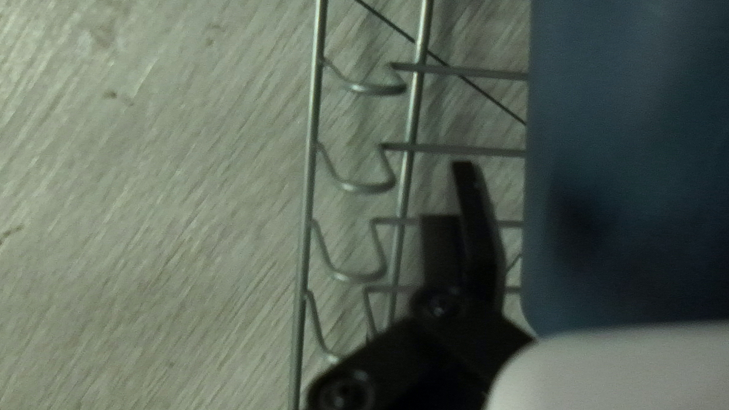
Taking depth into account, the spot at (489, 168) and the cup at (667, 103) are 10.6 cm apart.
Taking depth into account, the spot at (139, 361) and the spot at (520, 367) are 19.6 cm apart.
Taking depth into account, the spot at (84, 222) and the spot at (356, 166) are 9.4 cm apart.
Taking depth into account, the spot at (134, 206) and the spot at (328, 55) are 8.4 cm apart.
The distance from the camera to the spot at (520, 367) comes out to 8.0 cm.
